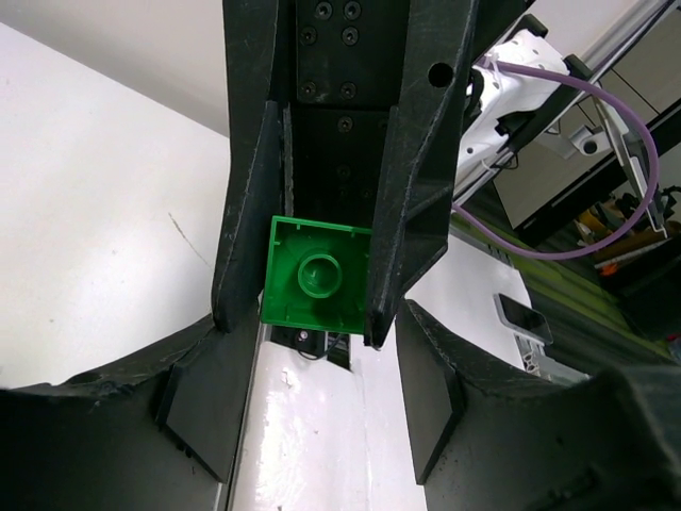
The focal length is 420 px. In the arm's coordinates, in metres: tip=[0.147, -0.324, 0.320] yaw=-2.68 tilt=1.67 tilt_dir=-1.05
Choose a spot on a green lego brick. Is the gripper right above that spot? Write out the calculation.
Green lego brick: at (317, 260)
Going straight down, the gripper lands at: (323, 306)
Gap right in the image ≈ -0.015 m
Gap up in the image ≈ -0.006 m (measured in the arm's xy plane; from this camera angle, the point appears above the landing spot)
Image right, in the arm's axes = (cos(yaw), sin(yaw)) = (cos(-2.68), sin(-2.68)) = (-0.895, -0.445)
Image up, in the arm's axes = (-sin(yaw), cos(yaw)) = (0.445, -0.895)
Move = gap right × image right + gap up × image up = -0.015 × (-0.895, -0.445) + (-0.006) × (0.445, -0.895) = (0.011, 0.012) m
Target = tip + move = (0.147, -0.324) + (0.011, 0.012) = (0.158, -0.312) m
Distance to move = √(0.011² + 0.012²) = 0.016 m
Lined up (within 0.02 m)? 0.016 < 0.02, so yes
